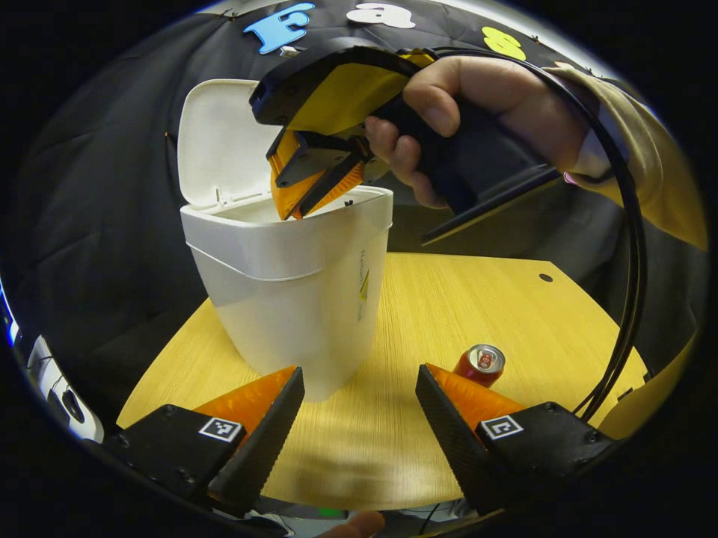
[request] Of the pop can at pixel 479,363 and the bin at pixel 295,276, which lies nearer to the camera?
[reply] the bin
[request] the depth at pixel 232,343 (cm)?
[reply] 36.4 cm
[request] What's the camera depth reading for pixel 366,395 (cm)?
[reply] 29.4 cm
